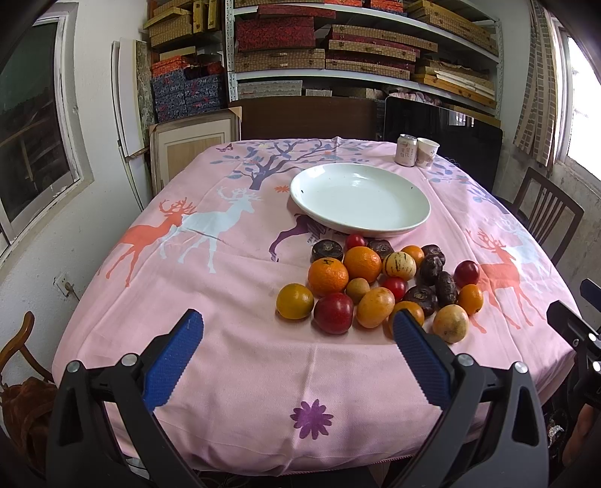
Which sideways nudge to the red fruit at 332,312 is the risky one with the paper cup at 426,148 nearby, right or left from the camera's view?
Right
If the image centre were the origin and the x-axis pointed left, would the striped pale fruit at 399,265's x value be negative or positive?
Negative
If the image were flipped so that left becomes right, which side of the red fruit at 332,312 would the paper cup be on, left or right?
Left
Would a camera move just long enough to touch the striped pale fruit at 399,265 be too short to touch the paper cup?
Yes
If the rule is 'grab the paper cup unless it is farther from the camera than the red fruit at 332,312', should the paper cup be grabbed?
No
